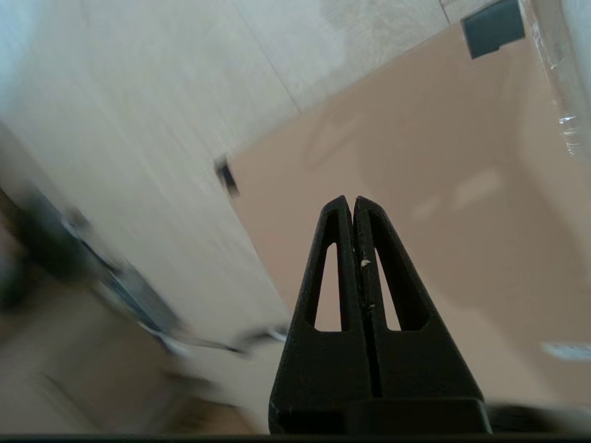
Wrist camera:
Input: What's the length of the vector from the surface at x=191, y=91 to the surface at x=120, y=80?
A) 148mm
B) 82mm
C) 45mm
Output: A) 148mm
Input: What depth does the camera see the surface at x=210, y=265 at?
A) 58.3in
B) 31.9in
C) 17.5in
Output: B) 31.9in
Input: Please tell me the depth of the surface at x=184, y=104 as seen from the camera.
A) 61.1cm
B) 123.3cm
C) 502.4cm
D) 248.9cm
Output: A) 61.1cm
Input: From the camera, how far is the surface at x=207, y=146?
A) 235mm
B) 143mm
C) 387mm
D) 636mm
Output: D) 636mm
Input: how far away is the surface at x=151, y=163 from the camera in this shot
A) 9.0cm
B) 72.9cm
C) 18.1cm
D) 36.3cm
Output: B) 72.9cm
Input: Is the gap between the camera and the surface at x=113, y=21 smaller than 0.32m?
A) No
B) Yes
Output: A) No
